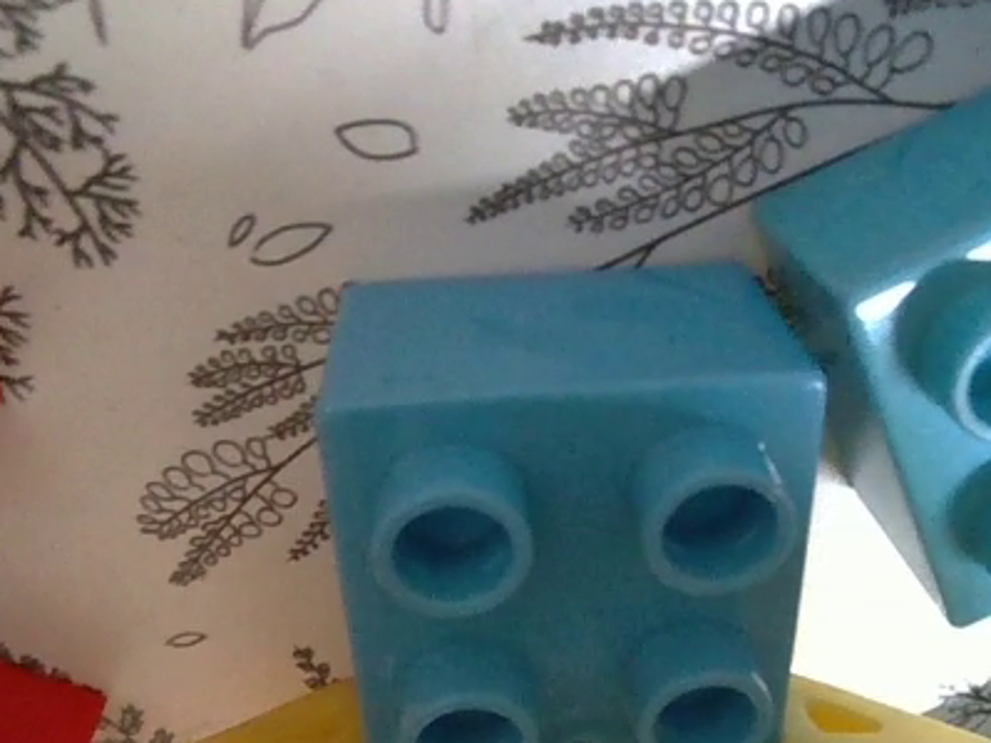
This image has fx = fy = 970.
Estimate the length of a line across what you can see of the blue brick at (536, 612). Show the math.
Real span ≈ 3.2 cm
Endpoints: (348, 612), (796, 612)
Span in pixels = 796 − 348 = 448 px
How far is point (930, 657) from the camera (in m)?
0.101
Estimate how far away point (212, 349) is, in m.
0.075
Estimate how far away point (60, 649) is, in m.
0.086
